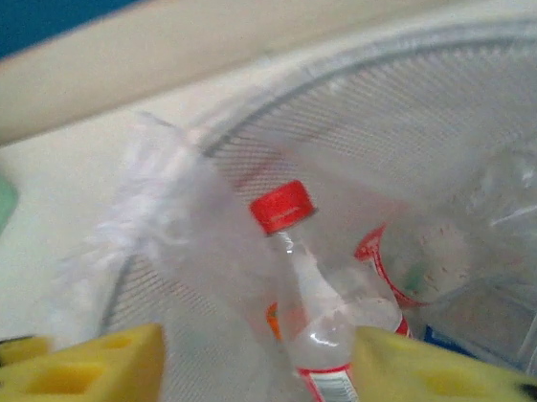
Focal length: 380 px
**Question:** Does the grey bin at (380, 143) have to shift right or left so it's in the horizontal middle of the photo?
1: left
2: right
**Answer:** 1: left

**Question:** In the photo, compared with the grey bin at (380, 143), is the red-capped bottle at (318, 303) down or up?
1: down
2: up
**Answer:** 1: down

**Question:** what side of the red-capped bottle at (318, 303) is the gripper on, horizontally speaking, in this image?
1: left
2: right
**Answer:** 1: left

